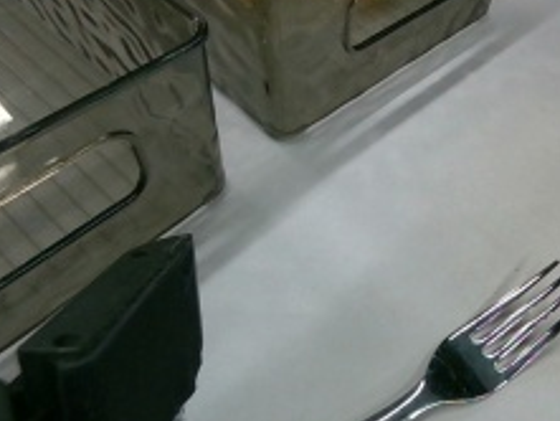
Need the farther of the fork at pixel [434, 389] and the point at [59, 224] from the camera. That's the point at [59, 224].
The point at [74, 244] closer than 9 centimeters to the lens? No.
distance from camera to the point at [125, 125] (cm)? It's roughly 16.6 centimeters from the lens.
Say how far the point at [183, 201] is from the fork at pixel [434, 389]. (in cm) roughly 11.2 centimeters
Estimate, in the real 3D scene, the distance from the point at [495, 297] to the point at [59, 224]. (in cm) Close to 16.6 centimeters.
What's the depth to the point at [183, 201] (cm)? Maybe 21.2 centimeters.
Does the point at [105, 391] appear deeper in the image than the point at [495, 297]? No.
